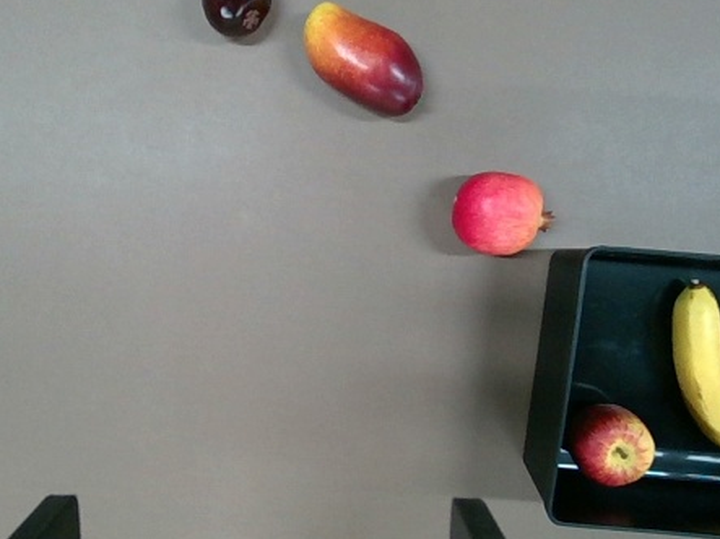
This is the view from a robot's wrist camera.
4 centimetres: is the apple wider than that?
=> Yep.
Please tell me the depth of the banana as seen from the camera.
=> 56.5 centimetres.
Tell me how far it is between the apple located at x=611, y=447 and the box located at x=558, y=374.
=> 8.5 centimetres.
